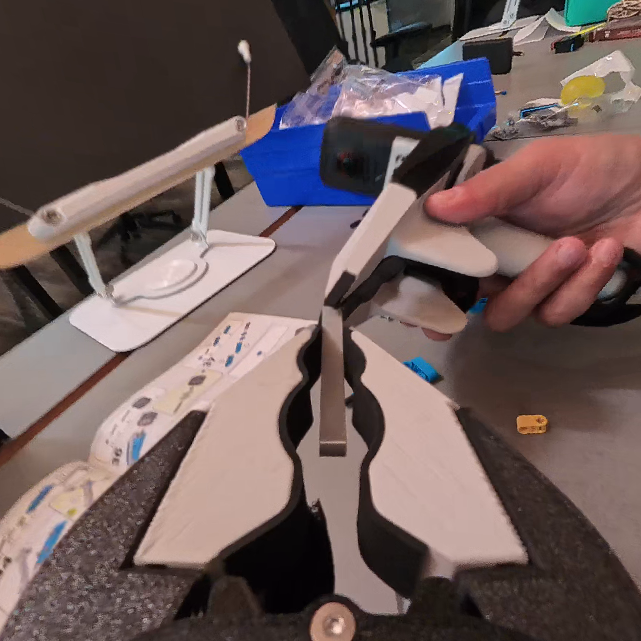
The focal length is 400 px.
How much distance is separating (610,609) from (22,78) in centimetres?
43.4

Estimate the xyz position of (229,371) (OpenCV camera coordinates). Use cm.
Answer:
(-7.3, 4.5, 32.8)

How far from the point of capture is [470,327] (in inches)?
11.87

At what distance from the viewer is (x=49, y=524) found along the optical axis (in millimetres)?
233

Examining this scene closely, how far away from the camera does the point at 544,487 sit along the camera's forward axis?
0.070 m

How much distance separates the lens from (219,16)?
426 mm

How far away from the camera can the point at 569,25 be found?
1.114 meters

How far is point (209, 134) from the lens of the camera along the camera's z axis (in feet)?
1.281

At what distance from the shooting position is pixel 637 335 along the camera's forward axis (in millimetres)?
253

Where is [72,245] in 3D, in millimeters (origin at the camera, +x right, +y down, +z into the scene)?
(-1703, -476, 2947)

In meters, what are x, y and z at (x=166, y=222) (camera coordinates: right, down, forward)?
(-0.987, -0.600, 2.759)

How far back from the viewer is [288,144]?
53.2cm

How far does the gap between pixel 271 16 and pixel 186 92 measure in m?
0.145

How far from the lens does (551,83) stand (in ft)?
2.518
